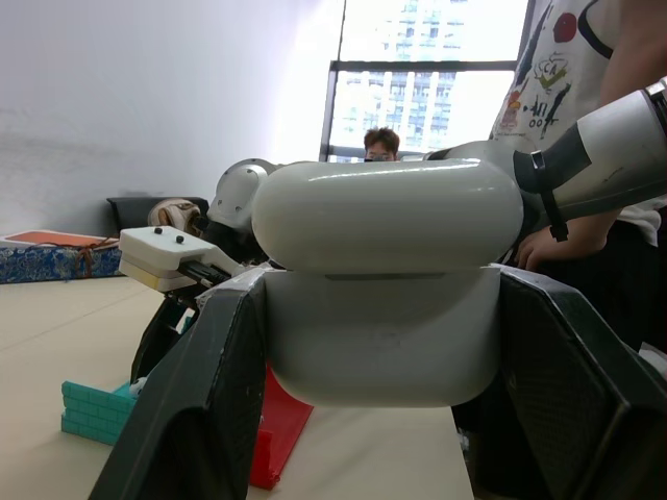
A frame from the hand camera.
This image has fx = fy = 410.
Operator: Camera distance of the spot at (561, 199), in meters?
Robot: ~0.281 meters.
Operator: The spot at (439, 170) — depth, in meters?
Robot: ~0.076 meters.
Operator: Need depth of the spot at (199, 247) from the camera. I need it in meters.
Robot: ~0.276 meters.
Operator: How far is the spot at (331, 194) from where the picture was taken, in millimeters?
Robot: ~75 millimeters.
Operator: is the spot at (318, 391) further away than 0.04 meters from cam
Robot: Yes.
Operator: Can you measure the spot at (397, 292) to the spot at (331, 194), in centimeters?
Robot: ~2.6 centimeters.
